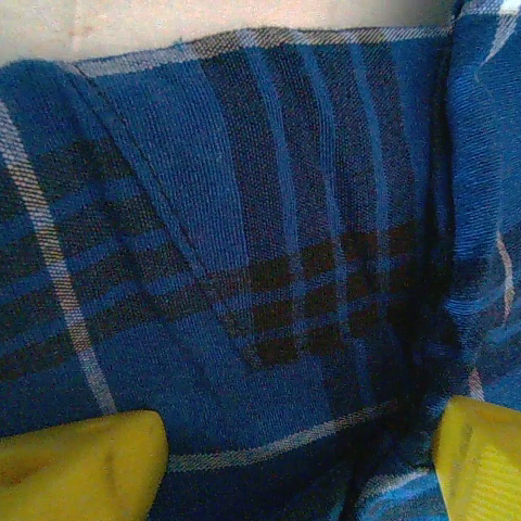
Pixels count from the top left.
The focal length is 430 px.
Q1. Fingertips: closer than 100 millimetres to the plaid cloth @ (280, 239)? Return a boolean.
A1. true

